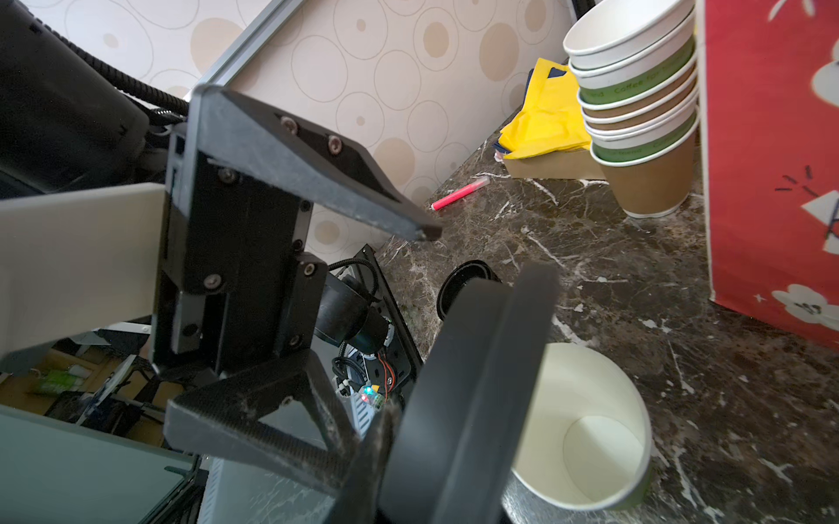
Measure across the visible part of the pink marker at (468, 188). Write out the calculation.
True span: about 13.0 cm
Endpoints: (432, 208), (489, 178)
Span in pixels = sqrt((489 - 432)^2 + (208 - 178)^2) = 64 px
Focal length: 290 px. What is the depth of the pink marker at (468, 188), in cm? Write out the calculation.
Distance from the camera = focal length * true span / span in pixels = 290 * 13.0 / 64 = 58.9 cm
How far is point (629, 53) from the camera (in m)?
0.217
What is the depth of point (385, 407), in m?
0.089
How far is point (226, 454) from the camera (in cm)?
11.1
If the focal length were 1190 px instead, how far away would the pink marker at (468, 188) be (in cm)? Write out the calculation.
Distance from the camera = focal length * true span / span in pixels = 1190 * 13.0 / 64 = 241.7 cm
